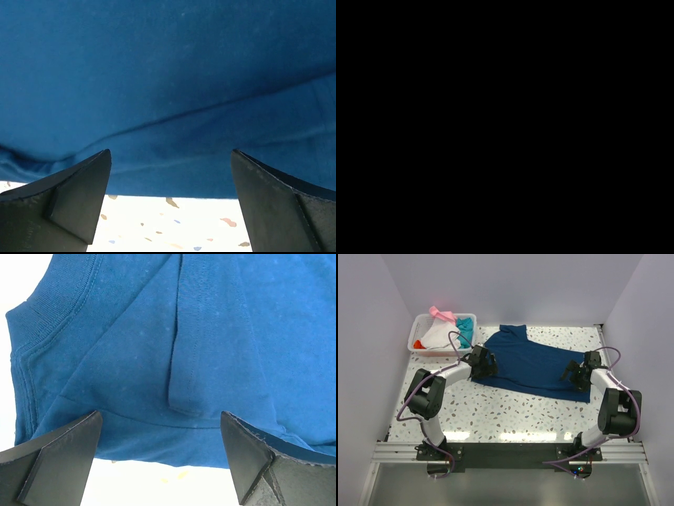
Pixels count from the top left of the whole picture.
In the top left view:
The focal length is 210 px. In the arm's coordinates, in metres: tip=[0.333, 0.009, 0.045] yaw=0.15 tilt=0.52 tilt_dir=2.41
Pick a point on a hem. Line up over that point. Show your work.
Hem: pixel (173, 178)
Spot straight below the gripper: (183, 133)
Gap right in the image ≈ -0.010 m
Gap up in the image ≈ -0.053 m
Image right, in the arm's axes = (cos(yaw), sin(yaw)) = (cos(0.15), sin(0.15)) = (0.989, 0.149)
Image up, in the arm's axes = (-sin(yaw), cos(yaw)) = (-0.149, 0.989)
Move = gap right × image right + gap up × image up = -0.010 × (0.989, 0.149) + (-0.053) × (-0.149, 0.989) = (-0.002, -0.054) m
Goal = tip + move = (0.333, 0.009) + (-0.002, -0.054) = (0.331, -0.045) m
Length of the move = √((-0.002)² + (-0.054)²) = 0.054 m
Lined up already (within 0.02 m)? 0.054 ≥ 0.02, so no
